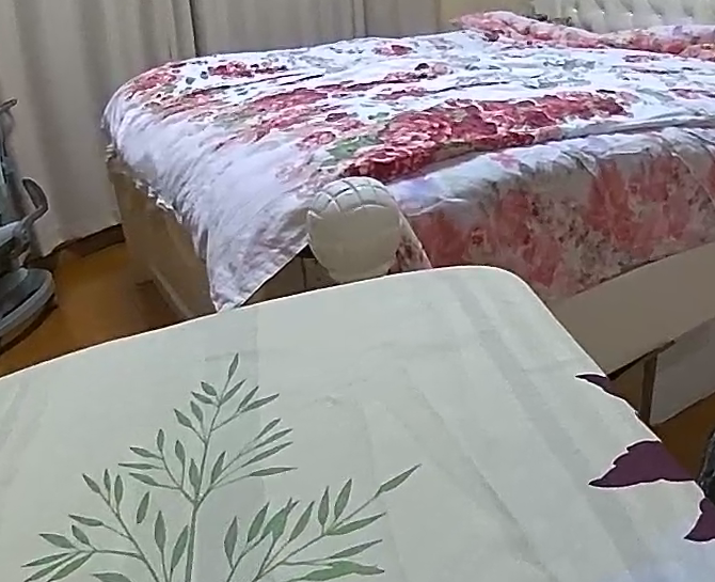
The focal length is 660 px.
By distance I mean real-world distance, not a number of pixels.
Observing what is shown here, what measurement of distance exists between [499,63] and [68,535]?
1428 mm

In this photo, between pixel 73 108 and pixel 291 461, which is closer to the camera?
pixel 291 461

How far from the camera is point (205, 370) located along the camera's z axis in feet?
1.22

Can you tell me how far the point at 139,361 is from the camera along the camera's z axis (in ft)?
1.30

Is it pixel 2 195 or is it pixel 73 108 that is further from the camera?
pixel 73 108

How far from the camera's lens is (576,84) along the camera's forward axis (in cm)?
108.1

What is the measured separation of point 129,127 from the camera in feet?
5.31

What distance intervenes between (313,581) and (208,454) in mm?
99

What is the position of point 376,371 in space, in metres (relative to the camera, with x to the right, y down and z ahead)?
(0.010, 0.041, 0.339)

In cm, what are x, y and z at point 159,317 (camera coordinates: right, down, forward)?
(-65.3, 6.5, 210.6)

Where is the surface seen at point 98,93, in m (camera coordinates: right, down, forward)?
(-1.157, -0.889, 2.655)

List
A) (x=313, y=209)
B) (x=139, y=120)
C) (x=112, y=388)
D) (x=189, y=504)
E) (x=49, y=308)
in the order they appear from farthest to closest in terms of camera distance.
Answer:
(x=49, y=308) > (x=139, y=120) > (x=313, y=209) > (x=112, y=388) > (x=189, y=504)

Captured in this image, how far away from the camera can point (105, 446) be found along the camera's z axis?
1.050 feet

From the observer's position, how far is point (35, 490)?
0.29m

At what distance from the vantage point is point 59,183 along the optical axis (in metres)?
2.70

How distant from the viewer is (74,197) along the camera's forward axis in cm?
276.6

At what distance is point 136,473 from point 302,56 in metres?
2.13

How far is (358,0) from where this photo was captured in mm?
3067

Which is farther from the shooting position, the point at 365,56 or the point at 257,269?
the point at 365,56

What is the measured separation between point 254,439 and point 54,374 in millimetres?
189

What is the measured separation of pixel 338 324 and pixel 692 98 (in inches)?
36.02

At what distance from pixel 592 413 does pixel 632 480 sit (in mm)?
48

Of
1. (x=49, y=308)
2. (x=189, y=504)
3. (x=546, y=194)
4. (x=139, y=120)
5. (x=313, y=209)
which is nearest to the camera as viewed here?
(x=189, y=504)
